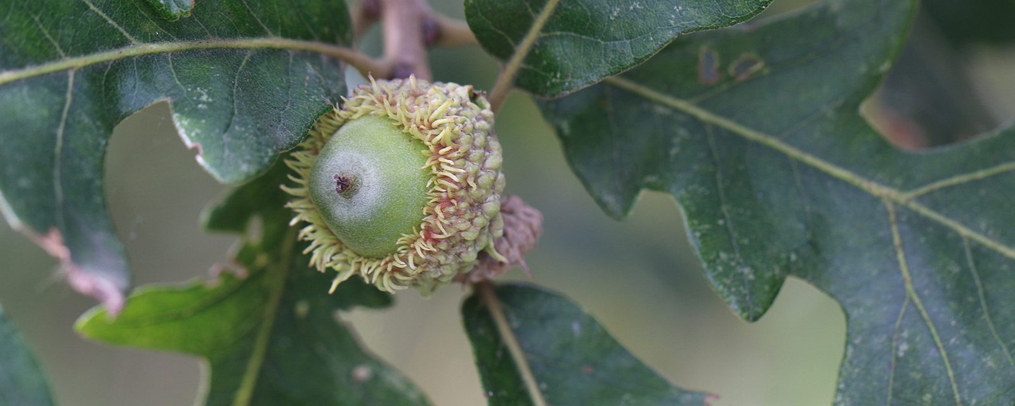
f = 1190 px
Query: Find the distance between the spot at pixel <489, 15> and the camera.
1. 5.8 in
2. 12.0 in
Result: 1.
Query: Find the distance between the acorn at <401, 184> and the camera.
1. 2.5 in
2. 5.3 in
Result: 2.
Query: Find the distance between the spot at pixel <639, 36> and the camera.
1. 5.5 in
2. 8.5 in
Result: 1.
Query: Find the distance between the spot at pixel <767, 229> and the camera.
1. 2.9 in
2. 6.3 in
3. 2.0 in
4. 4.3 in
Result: 2.
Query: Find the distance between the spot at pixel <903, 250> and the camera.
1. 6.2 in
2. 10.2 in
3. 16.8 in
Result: 1.
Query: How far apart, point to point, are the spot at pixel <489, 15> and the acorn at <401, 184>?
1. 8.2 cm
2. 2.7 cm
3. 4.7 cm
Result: 2.
